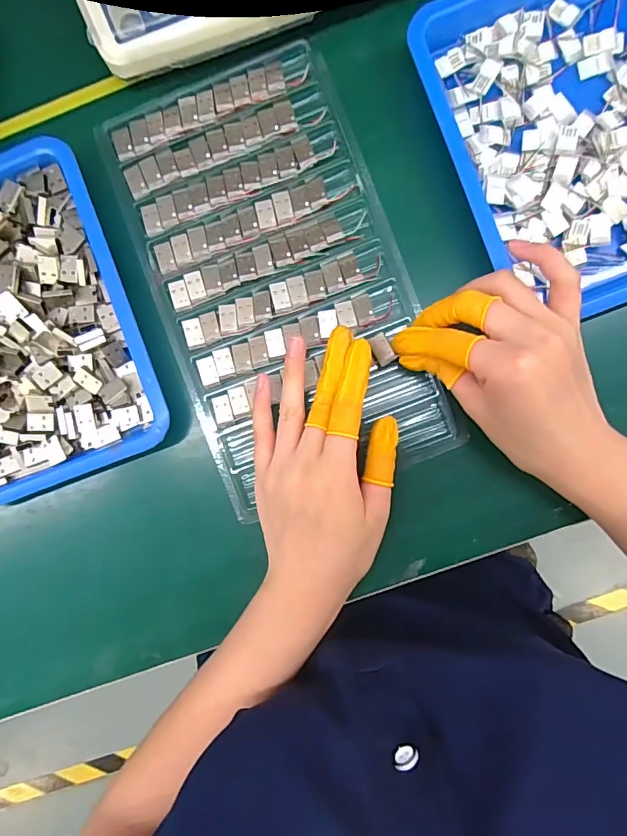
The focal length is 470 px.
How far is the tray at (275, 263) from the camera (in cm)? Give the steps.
Opposite edges: (254, 57), (405, 463)
Real span ≈ 29.4 cm
Span in the image = √((405 - 254)² + (463 - 57)²) = 433 px
Distance = focal length · real span / span in the image = 470 · 29.4 / 433 = 31.9 cm
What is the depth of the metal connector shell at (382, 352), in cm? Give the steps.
Opposite edges: (375, 335), (388, 365)
Real span ≈ 2.2 cm
Span in the image = √((388 - 375)² + (365 - 335)²) = 33 px
Distance = focal length · real span / span in the image = 470 · 2.2 / 33 = 31.3 cm
